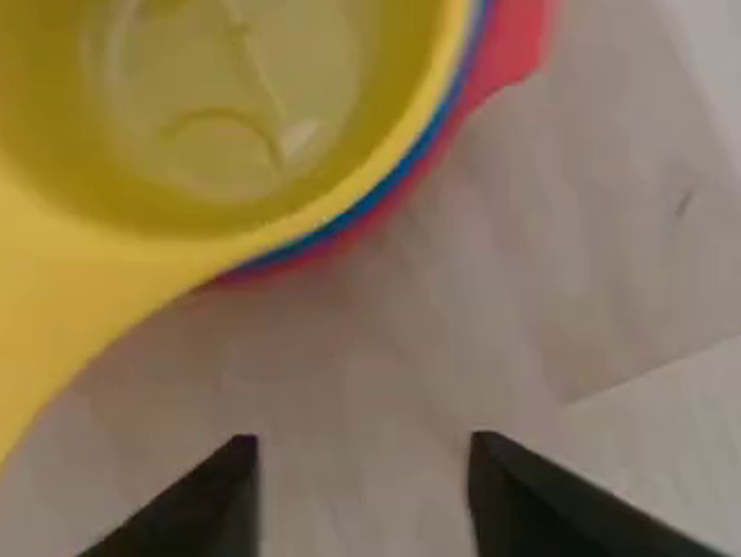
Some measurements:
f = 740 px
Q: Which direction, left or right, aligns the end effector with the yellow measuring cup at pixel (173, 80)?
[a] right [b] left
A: [b] left
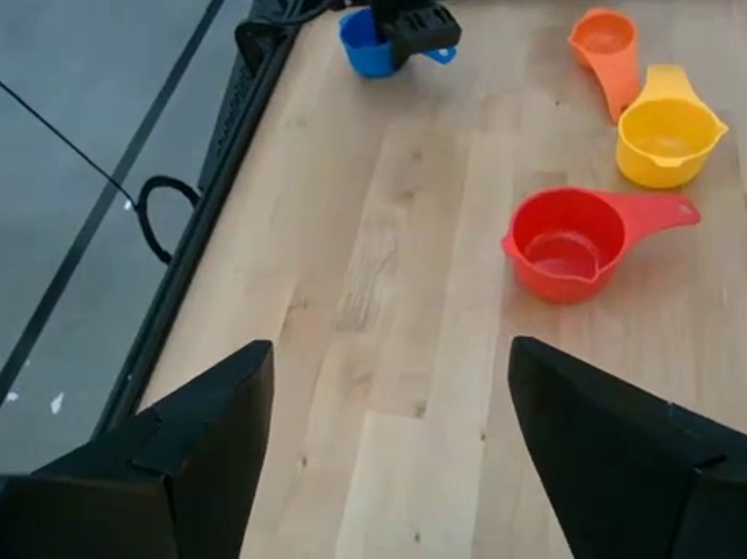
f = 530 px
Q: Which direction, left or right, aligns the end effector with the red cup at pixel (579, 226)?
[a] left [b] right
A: [b] right
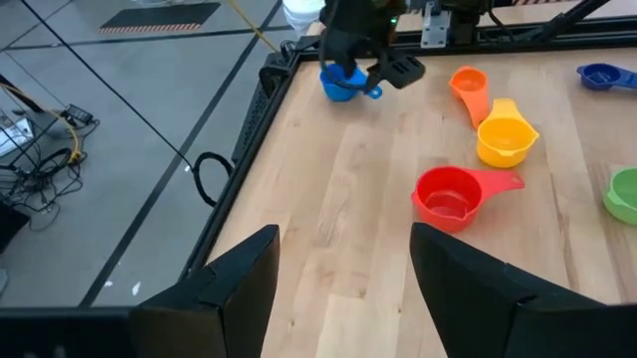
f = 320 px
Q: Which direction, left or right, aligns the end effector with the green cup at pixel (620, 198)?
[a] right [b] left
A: [a] right
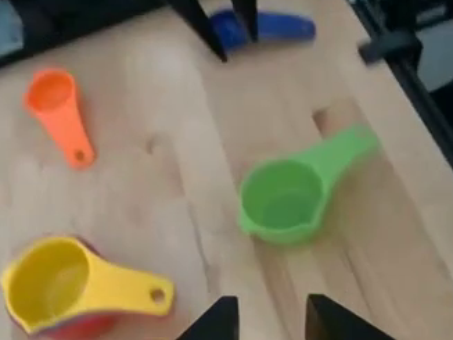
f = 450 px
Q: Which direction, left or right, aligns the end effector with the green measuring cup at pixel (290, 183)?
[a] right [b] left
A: [a] right
